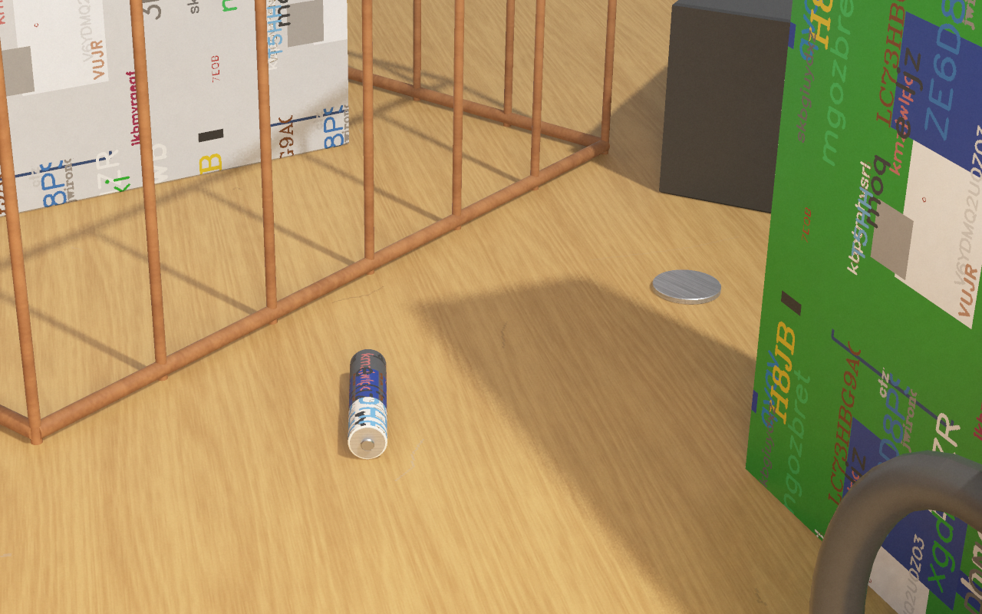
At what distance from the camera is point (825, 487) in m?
0.435

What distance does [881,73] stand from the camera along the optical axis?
1.266 feet

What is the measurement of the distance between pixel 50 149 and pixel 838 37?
31.3cm

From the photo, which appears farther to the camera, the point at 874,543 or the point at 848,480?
the point at 848,480

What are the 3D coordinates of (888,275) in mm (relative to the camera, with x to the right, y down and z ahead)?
(89, -7, 396)

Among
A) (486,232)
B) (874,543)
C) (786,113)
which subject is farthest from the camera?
(486,232)

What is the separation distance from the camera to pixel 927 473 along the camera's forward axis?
0.959 feet

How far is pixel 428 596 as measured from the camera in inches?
16.44

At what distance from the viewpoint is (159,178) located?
637 mm

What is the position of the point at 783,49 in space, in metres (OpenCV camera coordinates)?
(0.100, -0.088, 0.600)

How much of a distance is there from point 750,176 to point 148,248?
0.232 meters

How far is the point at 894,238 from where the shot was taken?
0.391 metres

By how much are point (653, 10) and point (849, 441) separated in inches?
17.99

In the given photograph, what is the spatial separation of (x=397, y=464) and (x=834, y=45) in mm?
160

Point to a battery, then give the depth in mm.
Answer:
[367,404], 477 mm

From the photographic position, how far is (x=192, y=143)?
2.097 ft

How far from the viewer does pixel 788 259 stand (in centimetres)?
43.4

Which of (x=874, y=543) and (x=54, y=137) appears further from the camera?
(x=54, y=137)
